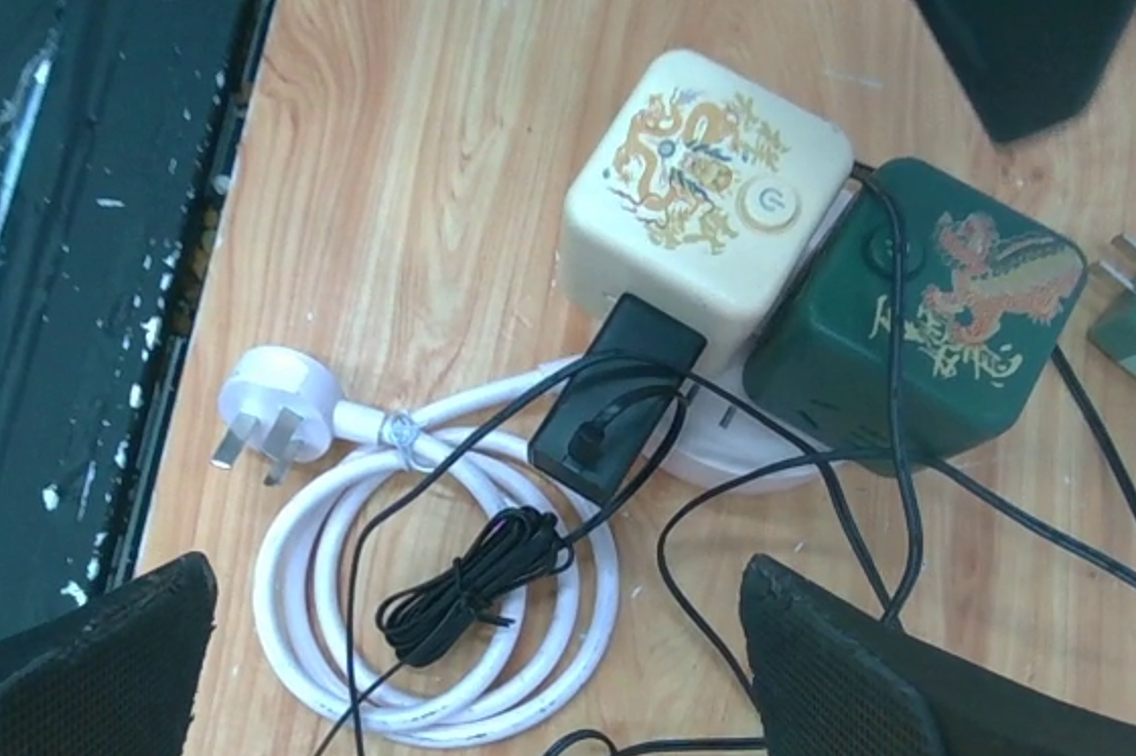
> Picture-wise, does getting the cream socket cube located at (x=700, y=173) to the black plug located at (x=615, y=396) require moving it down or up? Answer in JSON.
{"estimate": "down"}
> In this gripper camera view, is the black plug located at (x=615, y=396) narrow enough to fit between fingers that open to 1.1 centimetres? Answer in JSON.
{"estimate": false}
